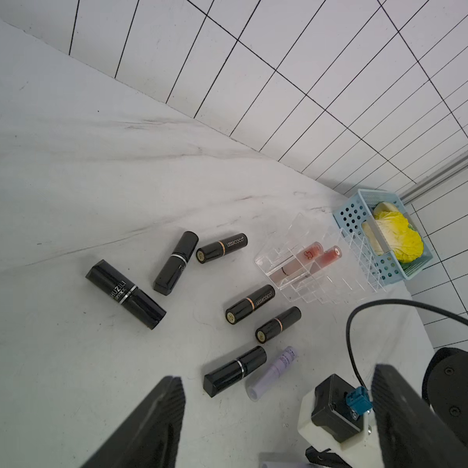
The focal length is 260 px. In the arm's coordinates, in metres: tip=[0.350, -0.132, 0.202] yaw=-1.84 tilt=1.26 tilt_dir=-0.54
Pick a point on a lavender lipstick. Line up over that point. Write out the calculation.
Lavender lipstick: at (273, 373)
Going straight down, the gripper lands at: (111, 430)
Gap right in the picture ≈ 0.158 m
Gap up in the picture ≈ 0.060 m
Picture right, in the arm's axes = (cos(yaw), sin(yaw)) = (cos(-1.84), sin(-1.84)) = (-0.266, -0.964)
Picture up, in the arm's axes = (-sin(yaw), cos(yaw)) = (0.964, -0.266)
Move = gap right × picture right + gap up × picture up = 0.158 × (-0.266, -0.964) + 0.060 × (0.964, -0.266) = (0.016, -0.168) m
Goal = tip + move = (0.350, -0.132) + (0.016, -0.168) = (0.366, -0.300) m
Distance to move = √(0.016² + (-0.168)²) = 0.169 m
Lined up to begin with (within 0.02 m)? 0.169 ≥ 0.02, so no
